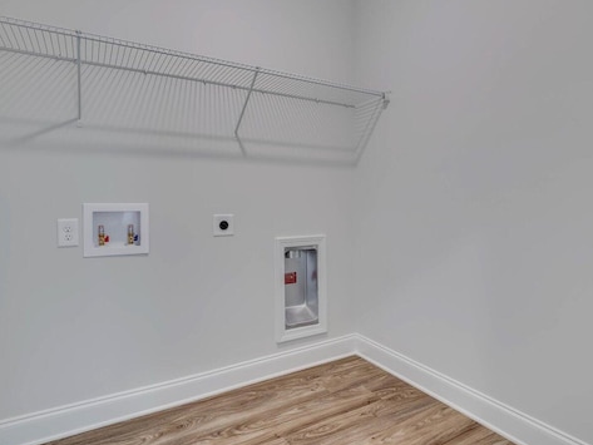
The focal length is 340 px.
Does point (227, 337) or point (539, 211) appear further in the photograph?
point (227, 337)

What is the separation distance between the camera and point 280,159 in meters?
2.03

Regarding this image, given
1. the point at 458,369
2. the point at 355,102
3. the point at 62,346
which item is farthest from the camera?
the point at 355,102

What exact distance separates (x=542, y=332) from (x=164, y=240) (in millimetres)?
1737

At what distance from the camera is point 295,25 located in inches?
80.9

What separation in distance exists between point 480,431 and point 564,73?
158 centimetres

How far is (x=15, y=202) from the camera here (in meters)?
1.33

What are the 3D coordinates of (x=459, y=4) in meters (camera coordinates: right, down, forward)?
(0.81, -1.09, 1.72)

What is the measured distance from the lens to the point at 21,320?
136 centimetres

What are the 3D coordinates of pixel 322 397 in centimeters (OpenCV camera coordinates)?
(13, 95, 187)

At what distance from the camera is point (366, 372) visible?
7.05ft

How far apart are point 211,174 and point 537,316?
5.36ft

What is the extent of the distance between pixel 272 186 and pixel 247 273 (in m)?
0.54

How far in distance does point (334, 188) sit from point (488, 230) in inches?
36.9

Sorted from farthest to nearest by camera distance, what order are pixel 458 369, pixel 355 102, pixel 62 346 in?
1. pixel 355 102
2. pixel 458 369
3. pixel 62 346

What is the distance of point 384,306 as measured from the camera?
2.21 meters

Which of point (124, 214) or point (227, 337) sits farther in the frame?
point (227, 337)

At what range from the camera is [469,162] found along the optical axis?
1.71 metres

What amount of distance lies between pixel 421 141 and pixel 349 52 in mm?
876

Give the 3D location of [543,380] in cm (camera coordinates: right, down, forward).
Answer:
(101, 65, 149)

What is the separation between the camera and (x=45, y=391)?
1.43 m

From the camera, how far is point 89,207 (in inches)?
57.7

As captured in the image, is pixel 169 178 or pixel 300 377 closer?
pixel 169 178
